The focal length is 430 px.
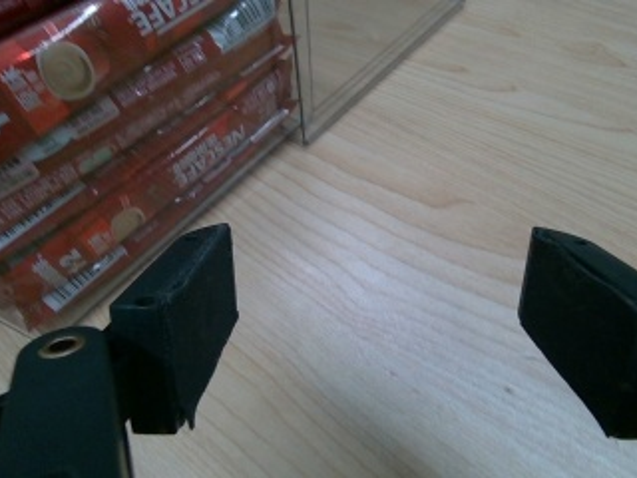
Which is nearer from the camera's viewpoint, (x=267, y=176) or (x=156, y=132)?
(x=156, y=132)

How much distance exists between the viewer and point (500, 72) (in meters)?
0.257

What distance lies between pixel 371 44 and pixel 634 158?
0.154 meters

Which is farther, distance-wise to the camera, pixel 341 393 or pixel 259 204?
pixel 259 204

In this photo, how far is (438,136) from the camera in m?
0.227

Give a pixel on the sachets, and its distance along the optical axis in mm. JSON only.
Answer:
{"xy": [70, 130], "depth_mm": 132}

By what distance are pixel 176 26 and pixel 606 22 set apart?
296 millimetres

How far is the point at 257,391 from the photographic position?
154 millimetres

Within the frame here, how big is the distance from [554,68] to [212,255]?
0.261m

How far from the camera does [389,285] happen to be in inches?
6.91

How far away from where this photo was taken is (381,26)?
9.92 inches

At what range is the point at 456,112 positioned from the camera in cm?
23.8

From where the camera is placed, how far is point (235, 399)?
153 mm

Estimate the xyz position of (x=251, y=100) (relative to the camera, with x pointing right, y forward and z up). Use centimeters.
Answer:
(-2.8, 18.8, 5.9)

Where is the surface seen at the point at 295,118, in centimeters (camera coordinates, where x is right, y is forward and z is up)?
(-1.1, 21.8, 6.0)

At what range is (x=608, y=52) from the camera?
266 mm

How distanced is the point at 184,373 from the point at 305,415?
8.5cm

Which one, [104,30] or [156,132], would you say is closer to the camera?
[104,30]
